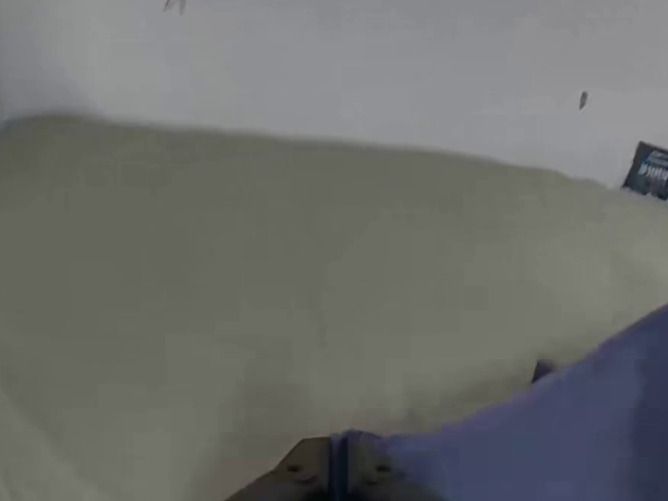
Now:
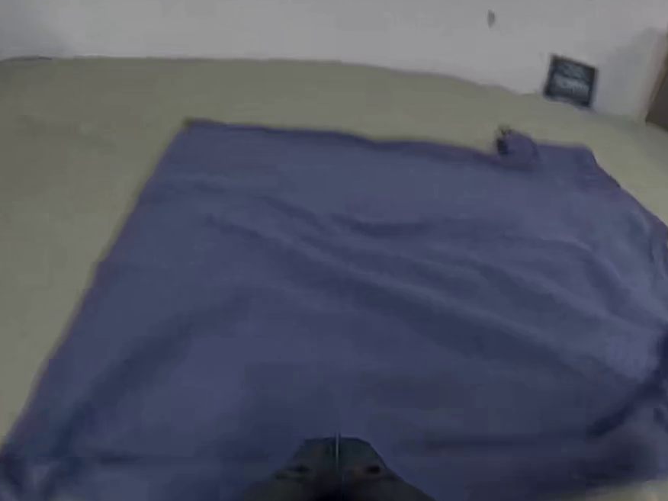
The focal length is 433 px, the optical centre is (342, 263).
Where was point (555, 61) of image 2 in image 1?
[641, 149]
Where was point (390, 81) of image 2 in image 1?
[484, 186]
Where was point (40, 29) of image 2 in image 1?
[60, 77]
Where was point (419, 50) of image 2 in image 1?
[502, 134]
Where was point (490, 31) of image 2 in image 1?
[576, 113]
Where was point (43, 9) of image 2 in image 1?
[63, 54]
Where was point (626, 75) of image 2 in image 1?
out of view
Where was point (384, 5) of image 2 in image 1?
[470, 81]
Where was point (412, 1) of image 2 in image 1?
[501, 77]
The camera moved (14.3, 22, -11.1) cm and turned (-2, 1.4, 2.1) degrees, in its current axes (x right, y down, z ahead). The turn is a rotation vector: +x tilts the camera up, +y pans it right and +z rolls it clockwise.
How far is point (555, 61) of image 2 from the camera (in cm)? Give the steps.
Match in image 1: (641, 149)
Lens distortion: too large to triangulate
Depth ≈ 109.8 cm
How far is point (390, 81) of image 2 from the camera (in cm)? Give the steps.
Match in image 1: (484, 186)
Lens distortion: too large to triangulate
Depth ≈ 91.9 cm
